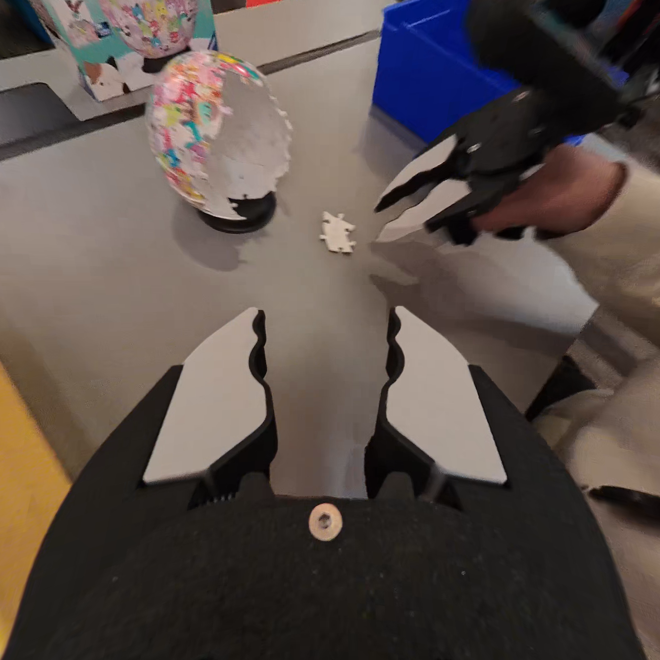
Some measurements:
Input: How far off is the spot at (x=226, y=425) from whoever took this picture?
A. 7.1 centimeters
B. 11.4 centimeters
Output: A
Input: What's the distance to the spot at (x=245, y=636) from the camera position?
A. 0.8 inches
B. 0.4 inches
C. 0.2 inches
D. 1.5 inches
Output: D
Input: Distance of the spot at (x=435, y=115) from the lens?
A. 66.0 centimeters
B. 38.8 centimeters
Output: B
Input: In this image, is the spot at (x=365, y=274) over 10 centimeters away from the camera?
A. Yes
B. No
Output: A
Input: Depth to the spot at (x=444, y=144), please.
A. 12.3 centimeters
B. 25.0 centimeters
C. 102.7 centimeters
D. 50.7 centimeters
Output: B
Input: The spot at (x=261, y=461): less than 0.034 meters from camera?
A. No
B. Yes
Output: A
